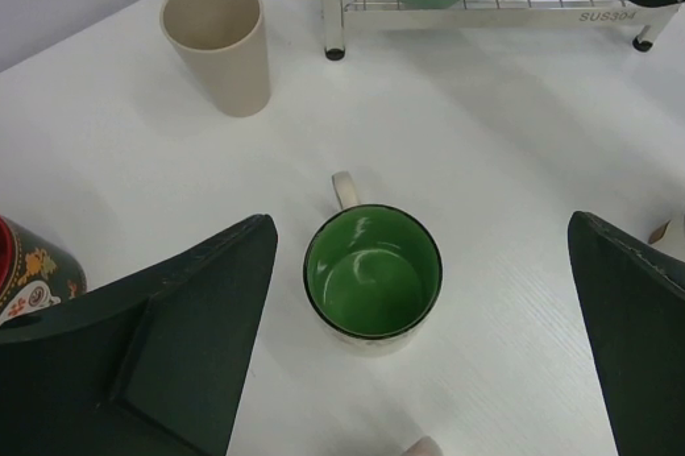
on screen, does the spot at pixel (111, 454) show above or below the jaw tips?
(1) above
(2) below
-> 2
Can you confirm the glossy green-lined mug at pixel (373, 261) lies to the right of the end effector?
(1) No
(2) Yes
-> 1
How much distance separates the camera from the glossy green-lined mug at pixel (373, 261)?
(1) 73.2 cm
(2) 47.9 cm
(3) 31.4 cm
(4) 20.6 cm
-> 2
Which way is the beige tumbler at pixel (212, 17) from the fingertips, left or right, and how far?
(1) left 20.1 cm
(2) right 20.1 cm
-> 1
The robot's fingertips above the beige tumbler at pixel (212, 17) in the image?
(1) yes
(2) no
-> 2
